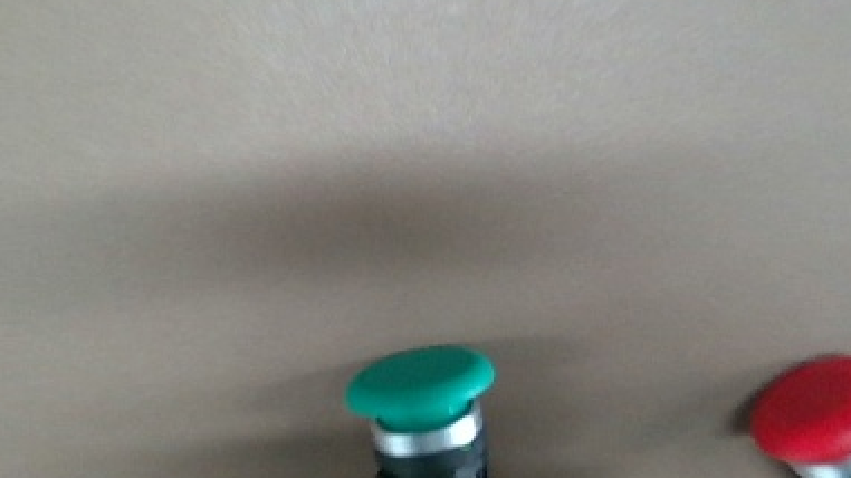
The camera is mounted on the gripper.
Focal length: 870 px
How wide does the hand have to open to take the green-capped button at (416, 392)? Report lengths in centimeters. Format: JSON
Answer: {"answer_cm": 3.8}
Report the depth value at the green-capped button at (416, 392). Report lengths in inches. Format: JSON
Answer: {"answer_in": 8.7}
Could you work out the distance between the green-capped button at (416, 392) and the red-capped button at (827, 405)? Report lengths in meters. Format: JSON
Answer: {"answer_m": 0.108}
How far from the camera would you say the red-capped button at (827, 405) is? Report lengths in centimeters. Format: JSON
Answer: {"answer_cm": 22.6}
